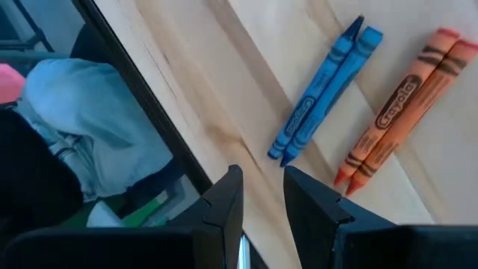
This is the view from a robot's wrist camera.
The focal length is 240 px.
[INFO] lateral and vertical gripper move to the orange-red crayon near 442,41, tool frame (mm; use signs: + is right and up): [71, 57]
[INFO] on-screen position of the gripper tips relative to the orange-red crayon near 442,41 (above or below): below
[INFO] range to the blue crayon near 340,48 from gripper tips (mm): 70
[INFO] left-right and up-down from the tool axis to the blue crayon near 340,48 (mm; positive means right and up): [36, 54]
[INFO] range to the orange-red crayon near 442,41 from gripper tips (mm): 92
